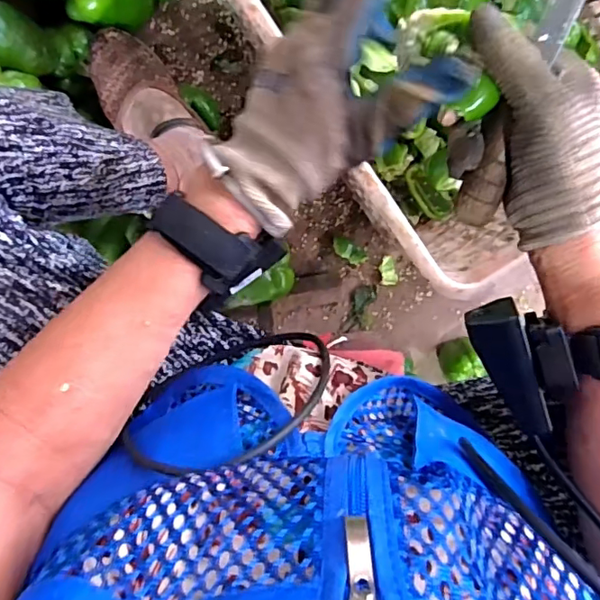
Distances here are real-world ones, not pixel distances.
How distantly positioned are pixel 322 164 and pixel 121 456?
195mm

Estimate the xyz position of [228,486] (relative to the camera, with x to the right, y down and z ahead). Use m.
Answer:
(-0.029, 0.075, 0.232)

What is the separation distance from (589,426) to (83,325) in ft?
0.90

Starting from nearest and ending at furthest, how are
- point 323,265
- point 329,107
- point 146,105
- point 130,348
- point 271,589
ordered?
point 271,589, point 329,107, point 130,348, point 146,105, point 323,265

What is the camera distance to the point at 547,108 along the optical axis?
0.25 metres

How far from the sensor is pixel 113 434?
308mm

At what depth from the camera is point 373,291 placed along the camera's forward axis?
2.406 ft

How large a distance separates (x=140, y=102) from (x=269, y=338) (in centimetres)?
33.9

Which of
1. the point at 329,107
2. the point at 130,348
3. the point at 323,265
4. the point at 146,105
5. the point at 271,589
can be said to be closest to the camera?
the point at 271,589

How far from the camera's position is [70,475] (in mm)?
300

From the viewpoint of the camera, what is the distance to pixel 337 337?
0.47m

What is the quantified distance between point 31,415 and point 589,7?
658 millimetres

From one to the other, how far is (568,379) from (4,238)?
321 millimetres

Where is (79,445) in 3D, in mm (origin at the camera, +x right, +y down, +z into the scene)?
(-114, 73, 293)

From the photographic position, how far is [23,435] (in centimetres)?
27.3

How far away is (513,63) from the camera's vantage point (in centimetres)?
25.0

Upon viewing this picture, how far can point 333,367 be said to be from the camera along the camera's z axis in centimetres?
32.3

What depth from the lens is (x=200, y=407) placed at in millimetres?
309

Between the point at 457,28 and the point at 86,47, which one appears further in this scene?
the point at 86,47

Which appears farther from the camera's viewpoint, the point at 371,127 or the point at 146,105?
the point at 146,105

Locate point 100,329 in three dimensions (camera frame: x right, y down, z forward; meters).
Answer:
(-0.103, 0.013, 0.284)

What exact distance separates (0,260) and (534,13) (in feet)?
1.77

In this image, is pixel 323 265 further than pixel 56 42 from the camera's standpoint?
Yes
